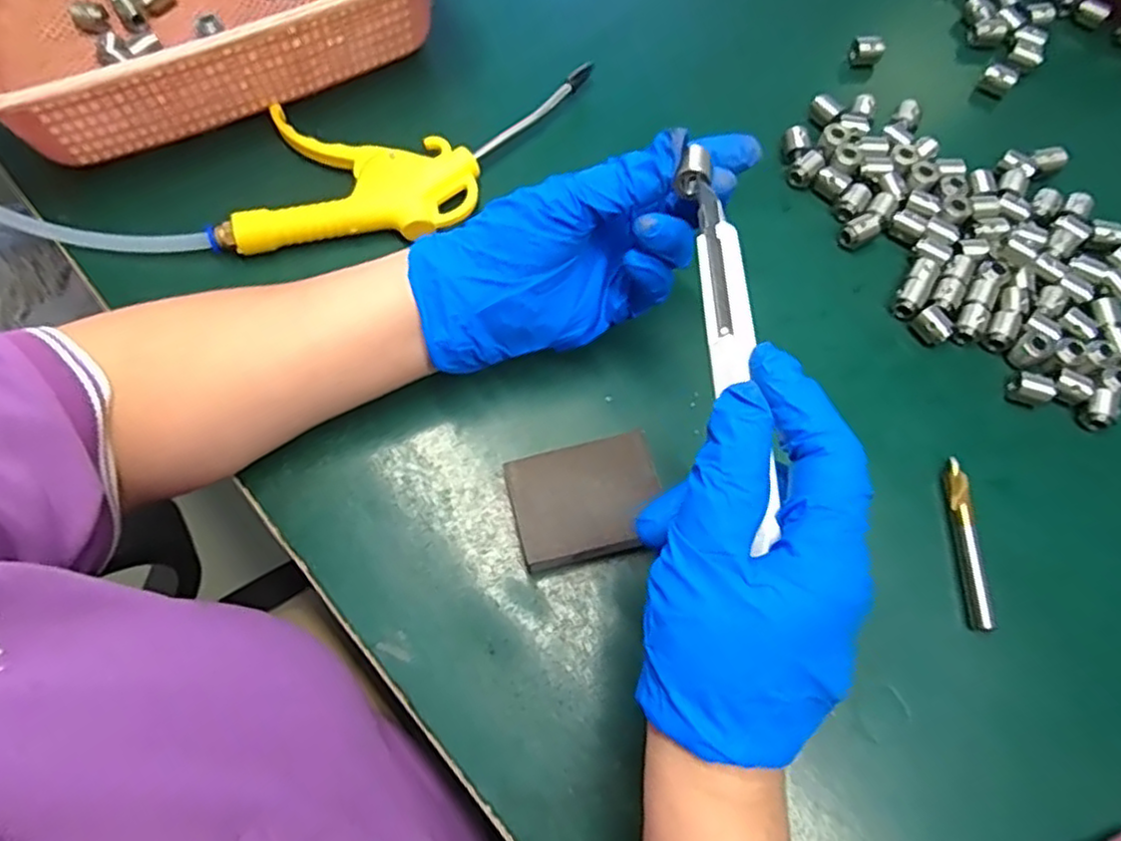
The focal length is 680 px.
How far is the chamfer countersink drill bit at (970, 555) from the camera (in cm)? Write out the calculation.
Endpoints: (949, 457), (983, 632)
Actual span ≈ 8.5 cm
Span in the image = √((983 - 949)² + (632 - 457)²) = 178 px
Distance = focal length · actual span / span in the image = 680 · 8.5 / 178 = 32.5 cm
